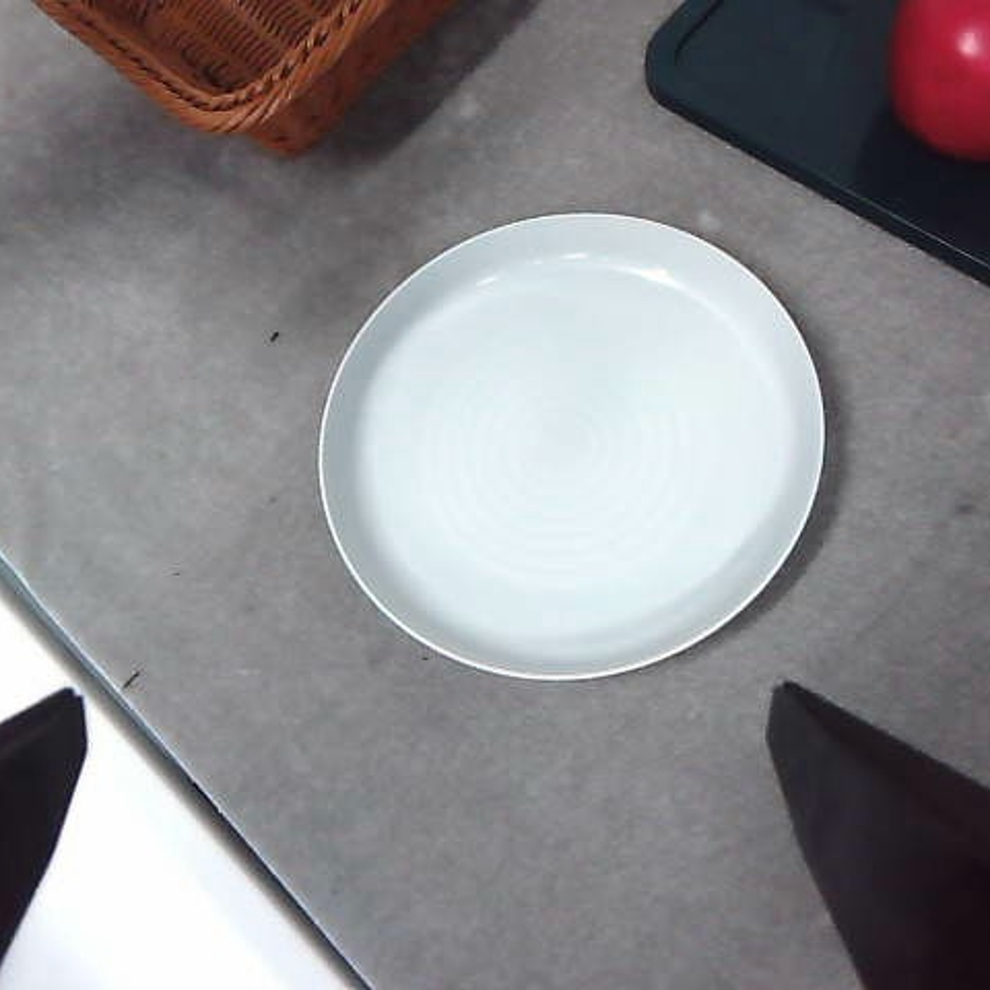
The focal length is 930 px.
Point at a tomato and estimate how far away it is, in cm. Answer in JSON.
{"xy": [986, 71], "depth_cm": 30.4}
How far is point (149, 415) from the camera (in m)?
0.419
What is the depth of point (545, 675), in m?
0.318
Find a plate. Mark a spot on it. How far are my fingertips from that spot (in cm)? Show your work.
Where the fingertips would meet: pixel (434, 715), depth ≈ 12.3 cm
Plate: pixel (574, 442), depth ≈ 35.9 cm
Ahead = object depth − fingertip depth = 35.9 − 12.3 = 23.6 cm
Right of the fingertips ≈ 5.6 cm
Down from the fingertips ≈ -4.9 cm
Straight-line distance = √(ahead² + right² + down²) = √(23.6² + 5.6² + (-4.9)²) = 24.7 cm
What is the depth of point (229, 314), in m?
0.426
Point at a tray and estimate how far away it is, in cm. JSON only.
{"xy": [782, 106], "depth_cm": 38.2}
